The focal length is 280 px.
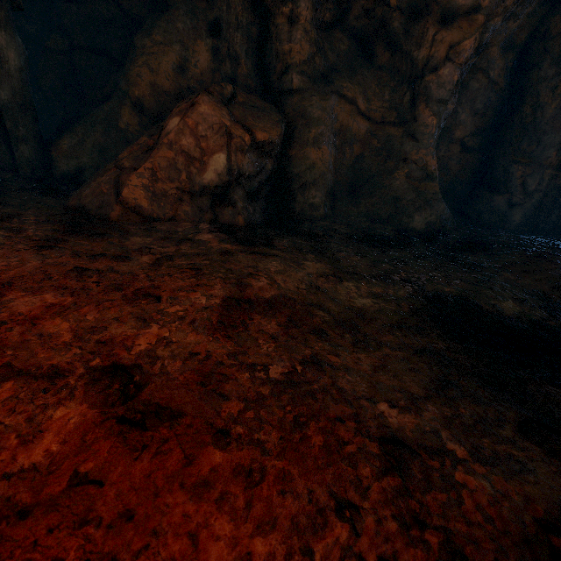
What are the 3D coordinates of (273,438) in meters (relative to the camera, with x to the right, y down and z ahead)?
(-0.03, 0.55, 0.98)

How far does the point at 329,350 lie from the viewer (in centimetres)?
153

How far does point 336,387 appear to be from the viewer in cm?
124

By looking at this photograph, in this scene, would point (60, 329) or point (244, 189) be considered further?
point (244, 189)

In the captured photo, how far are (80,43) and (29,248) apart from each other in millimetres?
4336

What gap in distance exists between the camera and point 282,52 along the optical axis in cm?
370

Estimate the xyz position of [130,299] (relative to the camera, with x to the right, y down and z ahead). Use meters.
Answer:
(-0.85, 0.11, 1.59)

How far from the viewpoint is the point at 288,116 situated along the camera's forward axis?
12.3 feet

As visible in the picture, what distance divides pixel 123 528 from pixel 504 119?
24.0ft

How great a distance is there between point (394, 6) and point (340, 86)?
1116 mm

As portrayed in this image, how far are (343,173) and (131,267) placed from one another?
3462 mm

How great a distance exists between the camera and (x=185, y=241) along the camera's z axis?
2.45 m

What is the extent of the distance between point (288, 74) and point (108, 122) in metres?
2.45

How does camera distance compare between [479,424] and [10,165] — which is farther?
[10,165]

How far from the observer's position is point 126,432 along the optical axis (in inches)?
37.3

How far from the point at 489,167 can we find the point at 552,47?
5.82 ft

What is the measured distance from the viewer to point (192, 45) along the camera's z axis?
12.7ft

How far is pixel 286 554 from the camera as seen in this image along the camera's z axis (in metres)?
0.72

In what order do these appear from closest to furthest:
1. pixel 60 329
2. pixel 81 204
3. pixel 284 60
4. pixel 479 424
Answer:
1. pixel 479 424
2. pixel 60 329
3. pixel 81 204
4. pixel 284 60

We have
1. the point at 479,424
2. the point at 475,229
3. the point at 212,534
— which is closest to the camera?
the point at 212,534

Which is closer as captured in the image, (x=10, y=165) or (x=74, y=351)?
(x=74, y=351)

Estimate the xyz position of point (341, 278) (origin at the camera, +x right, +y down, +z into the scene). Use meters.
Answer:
(0.49, -0.02, 2.25)

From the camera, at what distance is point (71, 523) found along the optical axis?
73 cm
